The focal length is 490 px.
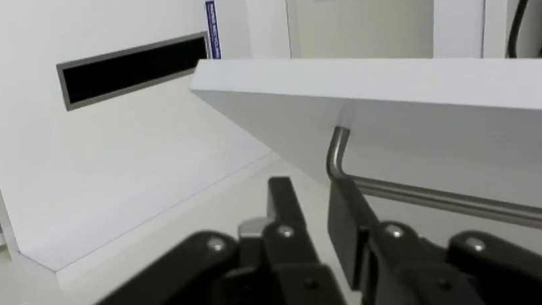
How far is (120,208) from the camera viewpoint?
81.9 cm

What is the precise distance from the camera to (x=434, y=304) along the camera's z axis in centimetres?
9.5

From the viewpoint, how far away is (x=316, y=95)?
0.676 feet

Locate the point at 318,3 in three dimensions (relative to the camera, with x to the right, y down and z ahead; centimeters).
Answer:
(9.3, -29.7, 99.0)

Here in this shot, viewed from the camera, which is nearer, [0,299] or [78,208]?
[0,299]

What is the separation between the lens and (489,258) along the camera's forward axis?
0.12m

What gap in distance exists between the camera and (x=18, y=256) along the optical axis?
70.3 centimetres

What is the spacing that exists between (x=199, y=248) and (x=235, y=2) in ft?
3.11

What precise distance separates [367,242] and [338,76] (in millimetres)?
86

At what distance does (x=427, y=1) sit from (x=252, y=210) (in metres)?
0.47

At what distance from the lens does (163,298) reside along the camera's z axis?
0.320ft

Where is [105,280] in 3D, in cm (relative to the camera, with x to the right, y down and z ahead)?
(-22.9, 17.7, 65.0)

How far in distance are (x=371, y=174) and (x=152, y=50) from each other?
0.66 metres

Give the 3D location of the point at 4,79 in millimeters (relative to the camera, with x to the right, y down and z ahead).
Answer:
(-371, -102, 648)

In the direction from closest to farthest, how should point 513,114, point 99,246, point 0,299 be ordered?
1. point 513,114
2. point 0,299
3. point 99,246

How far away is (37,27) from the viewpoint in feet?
2.21

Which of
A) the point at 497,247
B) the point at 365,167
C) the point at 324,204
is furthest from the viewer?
the point at 324,204

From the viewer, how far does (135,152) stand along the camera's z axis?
0.85m

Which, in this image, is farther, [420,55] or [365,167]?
[420,55]

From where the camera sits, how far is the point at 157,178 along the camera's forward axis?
90.3 cm

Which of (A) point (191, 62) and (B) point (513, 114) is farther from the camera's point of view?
(A) point (191, 62)

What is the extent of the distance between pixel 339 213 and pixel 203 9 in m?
0.84
